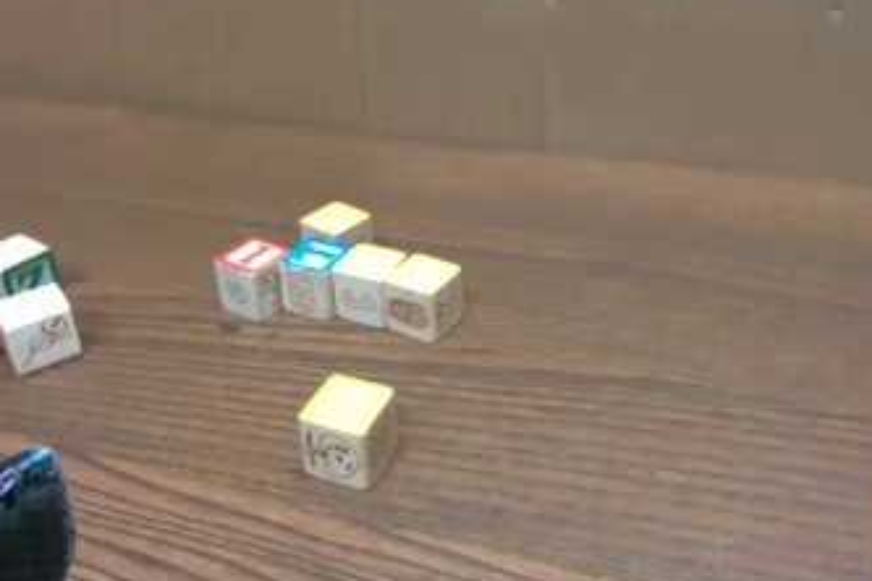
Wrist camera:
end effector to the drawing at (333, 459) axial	193 mm
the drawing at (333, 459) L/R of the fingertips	left
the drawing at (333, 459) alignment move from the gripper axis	58 mm left; 171 mm down
